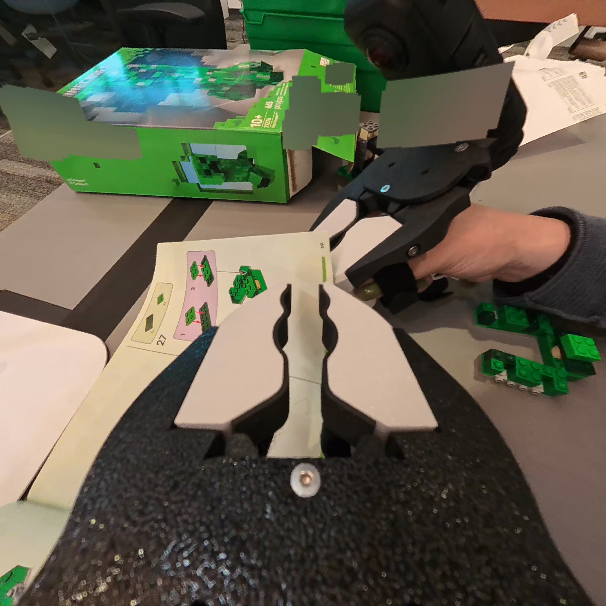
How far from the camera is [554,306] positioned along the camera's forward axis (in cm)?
17.5

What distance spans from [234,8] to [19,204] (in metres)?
3.49

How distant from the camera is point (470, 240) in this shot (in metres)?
0.16

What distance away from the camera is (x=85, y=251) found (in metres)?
0.26

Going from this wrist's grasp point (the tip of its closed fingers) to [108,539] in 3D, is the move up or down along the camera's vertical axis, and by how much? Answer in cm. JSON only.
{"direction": "down", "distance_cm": 4.8}

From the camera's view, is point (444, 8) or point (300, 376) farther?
point (300, 376)

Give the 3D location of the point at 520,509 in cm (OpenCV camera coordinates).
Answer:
(4.2, 4.0, 4.9)

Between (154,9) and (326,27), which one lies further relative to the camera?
(154,9)

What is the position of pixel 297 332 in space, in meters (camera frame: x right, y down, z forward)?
(-0.004, 0.019, 0.164)

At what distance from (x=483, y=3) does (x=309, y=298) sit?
66.0 centimetres

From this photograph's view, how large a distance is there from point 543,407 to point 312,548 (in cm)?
22.2

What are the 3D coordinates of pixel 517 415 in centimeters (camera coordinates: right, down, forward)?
(15.0, 7.9, 17.8)

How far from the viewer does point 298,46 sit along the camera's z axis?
1.177ft

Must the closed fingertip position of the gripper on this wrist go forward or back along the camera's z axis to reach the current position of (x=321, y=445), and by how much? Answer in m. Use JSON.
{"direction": "forward", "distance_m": 0.023}

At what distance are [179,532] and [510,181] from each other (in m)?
0.43

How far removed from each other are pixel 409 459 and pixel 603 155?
527 mm

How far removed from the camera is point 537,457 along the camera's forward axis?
16.5cm

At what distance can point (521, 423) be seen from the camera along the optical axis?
17.6cm

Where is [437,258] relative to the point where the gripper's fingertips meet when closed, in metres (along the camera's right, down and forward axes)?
(0.084, -0.019, 0.015)

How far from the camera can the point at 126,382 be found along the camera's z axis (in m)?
0.19

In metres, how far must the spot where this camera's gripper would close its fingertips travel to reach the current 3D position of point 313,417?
0.10

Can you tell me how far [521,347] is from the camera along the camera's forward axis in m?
0.20

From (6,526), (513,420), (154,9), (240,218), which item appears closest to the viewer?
(6,526)

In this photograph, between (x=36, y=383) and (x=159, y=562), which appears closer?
(x=159, y=562)

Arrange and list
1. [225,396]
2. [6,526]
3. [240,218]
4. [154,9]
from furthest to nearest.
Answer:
1. [154,9]
2. [240,218]
3. [6,526]
4. [225,396]

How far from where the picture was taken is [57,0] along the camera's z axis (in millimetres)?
1961
